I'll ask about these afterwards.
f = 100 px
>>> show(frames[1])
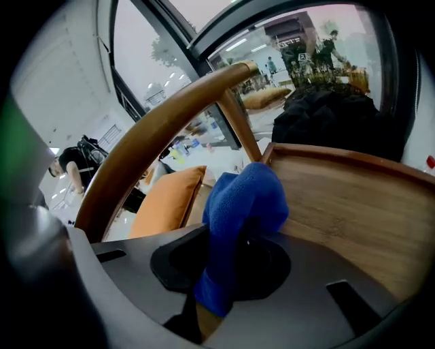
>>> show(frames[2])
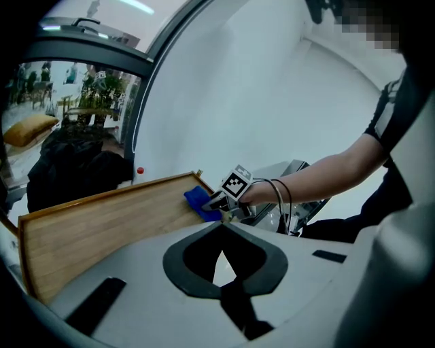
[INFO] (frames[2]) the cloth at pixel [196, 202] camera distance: 341 mm
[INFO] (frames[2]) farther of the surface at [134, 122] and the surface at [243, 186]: The surface at [134, 122]
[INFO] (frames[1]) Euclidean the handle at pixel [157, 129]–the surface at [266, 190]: 97 mm
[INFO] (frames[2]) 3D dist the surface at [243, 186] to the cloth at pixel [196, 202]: 174 mm
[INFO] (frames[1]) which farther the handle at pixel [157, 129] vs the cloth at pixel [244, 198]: The cloth
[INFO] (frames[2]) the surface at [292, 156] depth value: 968 mm
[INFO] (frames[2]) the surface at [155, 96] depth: 331 mm
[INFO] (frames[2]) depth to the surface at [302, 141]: 889 mm
